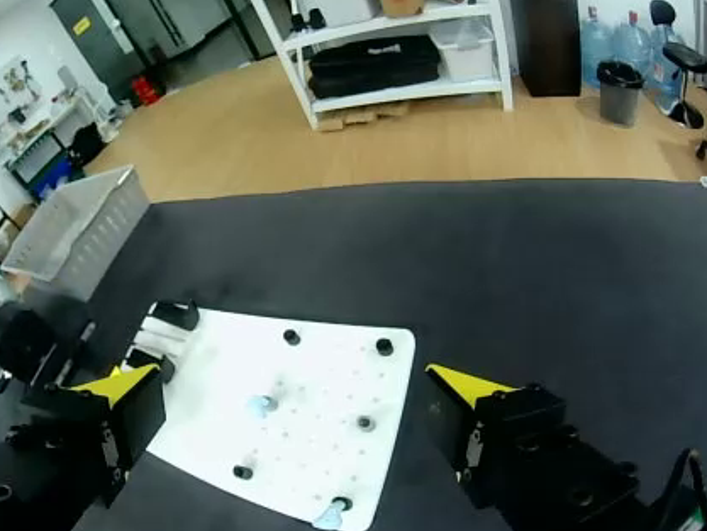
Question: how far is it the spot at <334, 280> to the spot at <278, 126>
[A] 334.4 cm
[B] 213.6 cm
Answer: B

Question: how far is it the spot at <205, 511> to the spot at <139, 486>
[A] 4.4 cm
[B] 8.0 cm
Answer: B

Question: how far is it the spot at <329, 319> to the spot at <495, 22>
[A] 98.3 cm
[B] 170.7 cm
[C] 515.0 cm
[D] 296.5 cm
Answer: B

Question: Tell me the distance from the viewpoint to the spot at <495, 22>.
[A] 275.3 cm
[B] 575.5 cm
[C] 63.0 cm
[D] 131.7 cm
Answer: D

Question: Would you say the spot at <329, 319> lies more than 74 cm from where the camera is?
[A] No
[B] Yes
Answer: A

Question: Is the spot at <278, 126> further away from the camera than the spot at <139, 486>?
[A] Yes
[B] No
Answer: A

